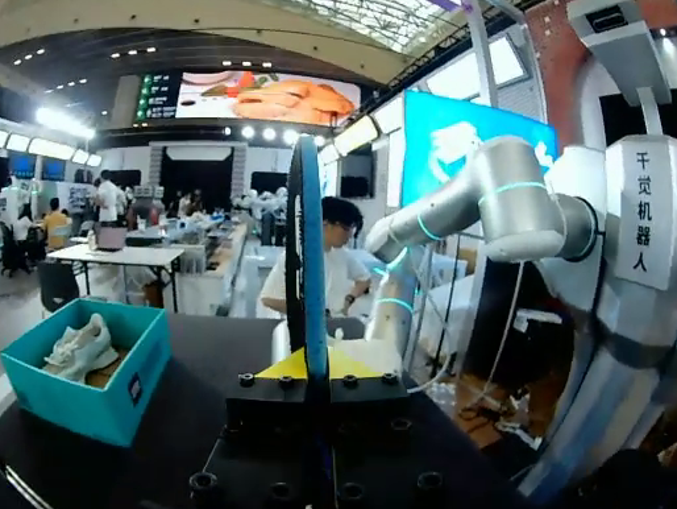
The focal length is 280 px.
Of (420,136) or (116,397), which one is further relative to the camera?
(420,136)

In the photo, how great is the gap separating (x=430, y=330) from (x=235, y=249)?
2.630 meters

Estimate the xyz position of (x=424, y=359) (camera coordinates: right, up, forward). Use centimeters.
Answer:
(70.3, -84.7, 207.0)

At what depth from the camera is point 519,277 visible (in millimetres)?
1466

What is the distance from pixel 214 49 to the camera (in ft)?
14.563

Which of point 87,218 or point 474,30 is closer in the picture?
point 474,30

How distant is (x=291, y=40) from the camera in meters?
4.420

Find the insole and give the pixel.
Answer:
(308, 249)

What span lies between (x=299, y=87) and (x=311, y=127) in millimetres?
1010

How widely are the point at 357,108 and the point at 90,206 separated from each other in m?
6.265

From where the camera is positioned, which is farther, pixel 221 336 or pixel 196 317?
pixel 196 317

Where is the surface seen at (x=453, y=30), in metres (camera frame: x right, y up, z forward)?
(2.072, 3.761, 3.323)

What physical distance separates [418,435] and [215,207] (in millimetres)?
6055

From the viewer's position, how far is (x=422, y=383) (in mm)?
1826

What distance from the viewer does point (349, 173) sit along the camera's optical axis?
19.292 feet

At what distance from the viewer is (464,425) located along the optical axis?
1.359 m

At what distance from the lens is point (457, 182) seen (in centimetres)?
43.7

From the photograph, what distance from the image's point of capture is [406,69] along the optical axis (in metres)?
4.823
